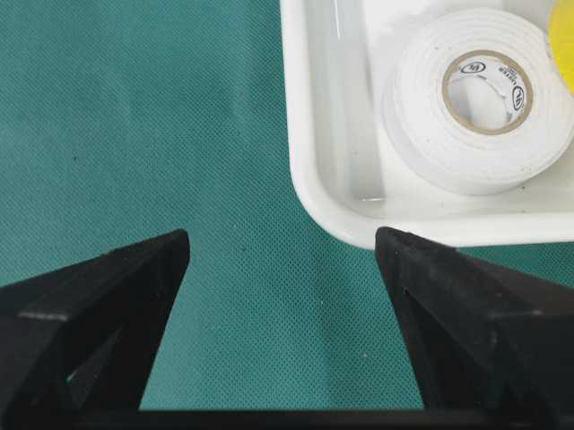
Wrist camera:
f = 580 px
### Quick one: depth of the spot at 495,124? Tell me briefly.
254mm from the camera.

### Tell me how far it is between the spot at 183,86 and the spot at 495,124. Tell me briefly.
Somewhere around 137mm.

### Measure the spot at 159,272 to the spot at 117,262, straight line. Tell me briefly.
15mm

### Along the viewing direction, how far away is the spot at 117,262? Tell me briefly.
I'd estimate 119mm.

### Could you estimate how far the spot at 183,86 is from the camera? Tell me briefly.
It's roughly 255mm from the lens.

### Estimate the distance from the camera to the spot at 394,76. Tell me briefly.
Looks like 244mm.

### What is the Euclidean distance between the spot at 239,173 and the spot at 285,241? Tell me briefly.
~35mm

